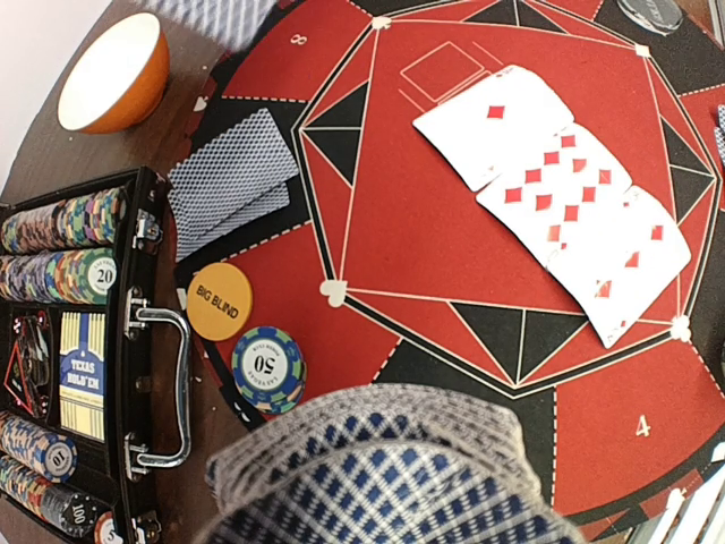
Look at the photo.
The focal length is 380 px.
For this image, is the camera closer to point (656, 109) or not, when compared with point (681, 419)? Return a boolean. false
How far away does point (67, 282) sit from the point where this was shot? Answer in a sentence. Along the camera's viewing axis, point (67, 282) is 8.2 in out.
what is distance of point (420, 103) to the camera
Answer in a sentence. The estimated depth of point (420, 103) from the camera is 8.8 in.
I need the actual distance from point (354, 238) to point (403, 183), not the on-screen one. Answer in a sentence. The distance from point (354, 238) to point (403, 183) is 1.7 in.
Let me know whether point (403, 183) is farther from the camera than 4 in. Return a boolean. true
